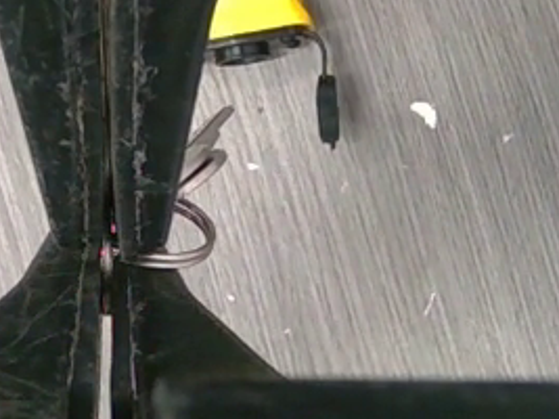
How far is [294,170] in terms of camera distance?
0.331 metres

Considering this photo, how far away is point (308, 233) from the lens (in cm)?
33.4

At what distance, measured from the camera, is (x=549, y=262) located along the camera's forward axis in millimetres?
322

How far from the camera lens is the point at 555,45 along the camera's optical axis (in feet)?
1.019

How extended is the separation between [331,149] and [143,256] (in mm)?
200

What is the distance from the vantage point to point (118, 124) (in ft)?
0.307

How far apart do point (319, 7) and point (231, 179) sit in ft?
0.228

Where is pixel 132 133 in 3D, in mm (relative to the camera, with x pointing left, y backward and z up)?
(16, -94, 8)

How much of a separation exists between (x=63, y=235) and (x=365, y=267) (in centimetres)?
22.8

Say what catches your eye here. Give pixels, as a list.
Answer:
- metal key ring (181, 233)

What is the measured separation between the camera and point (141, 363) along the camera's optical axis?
0.281 ft

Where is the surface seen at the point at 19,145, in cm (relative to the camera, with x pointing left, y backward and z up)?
(10.3, -34.8, 2.5)

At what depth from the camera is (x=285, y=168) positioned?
1.089 ft

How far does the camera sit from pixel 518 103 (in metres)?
0.315

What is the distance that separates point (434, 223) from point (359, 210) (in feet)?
0.084
